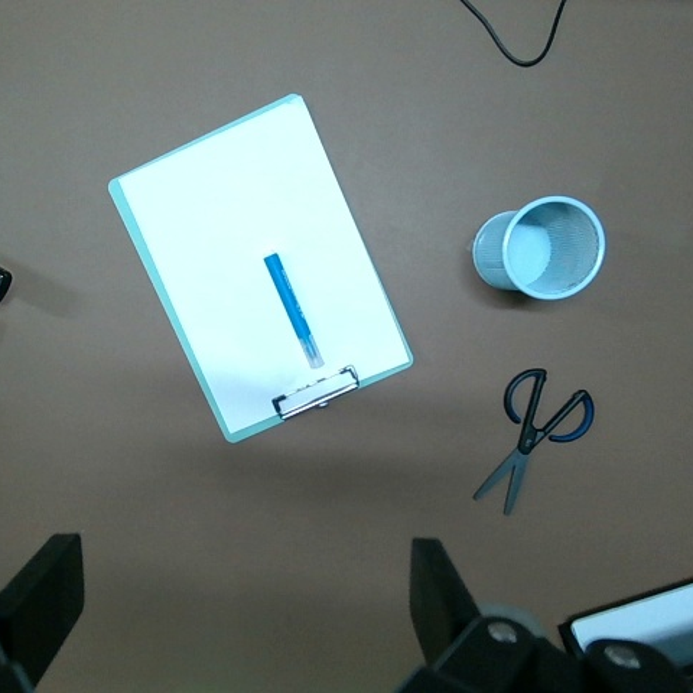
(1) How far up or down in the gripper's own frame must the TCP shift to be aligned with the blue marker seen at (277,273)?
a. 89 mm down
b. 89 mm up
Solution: b
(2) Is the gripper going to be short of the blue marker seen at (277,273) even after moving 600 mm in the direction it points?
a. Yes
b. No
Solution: b
